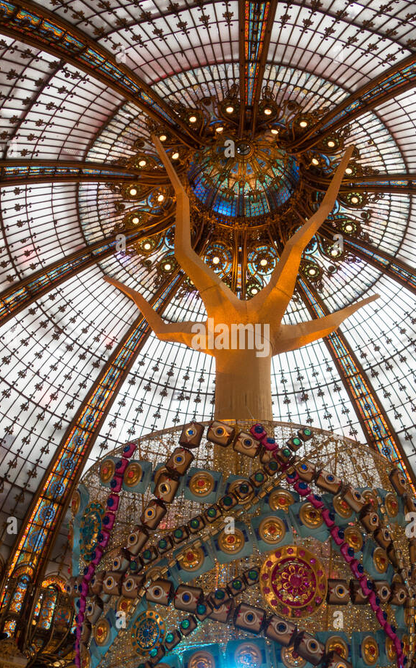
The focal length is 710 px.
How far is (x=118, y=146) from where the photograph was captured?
17453mm

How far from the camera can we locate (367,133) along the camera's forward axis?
17010 millimetres

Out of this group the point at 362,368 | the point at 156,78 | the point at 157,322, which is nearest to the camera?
the point at 157,322

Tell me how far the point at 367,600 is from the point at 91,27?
39.1ft

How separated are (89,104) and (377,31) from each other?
20.9ft

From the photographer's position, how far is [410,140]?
16.7m

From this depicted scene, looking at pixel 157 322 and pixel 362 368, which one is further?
pixel 362 368

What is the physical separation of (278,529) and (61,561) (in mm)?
12805

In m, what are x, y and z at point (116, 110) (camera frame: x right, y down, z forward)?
(-2.08, -5.08, 16.53)

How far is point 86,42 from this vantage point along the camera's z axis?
1456 centimetres

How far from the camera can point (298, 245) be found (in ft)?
41.5

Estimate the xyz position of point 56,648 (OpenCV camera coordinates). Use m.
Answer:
(-4.06, 8.46, 18.76)

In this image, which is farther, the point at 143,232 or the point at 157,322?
the point at 143,232

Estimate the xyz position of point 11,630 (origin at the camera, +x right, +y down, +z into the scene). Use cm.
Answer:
(-520, 788, 1861)

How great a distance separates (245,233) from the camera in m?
18.5

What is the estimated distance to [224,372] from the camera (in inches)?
438

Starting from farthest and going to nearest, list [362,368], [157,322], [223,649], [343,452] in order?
[362,368]
[157,322]
[343,452]
[223,649]

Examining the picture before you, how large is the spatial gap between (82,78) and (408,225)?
28.2ft

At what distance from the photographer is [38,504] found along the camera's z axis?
19.7 meters

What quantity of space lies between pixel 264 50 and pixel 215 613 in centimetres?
1153

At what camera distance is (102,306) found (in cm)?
2006

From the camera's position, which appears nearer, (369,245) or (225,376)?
(225,376)

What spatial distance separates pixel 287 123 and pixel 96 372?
8658 mm
